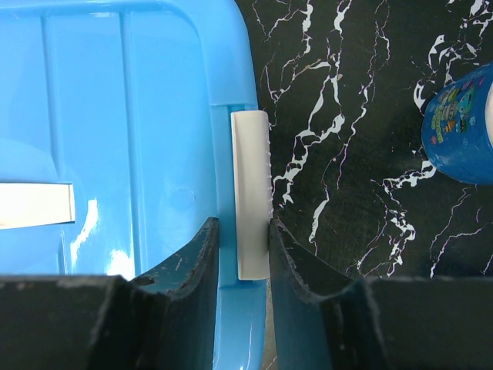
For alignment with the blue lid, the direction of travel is left.
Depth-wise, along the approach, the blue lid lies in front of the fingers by 55 mm.
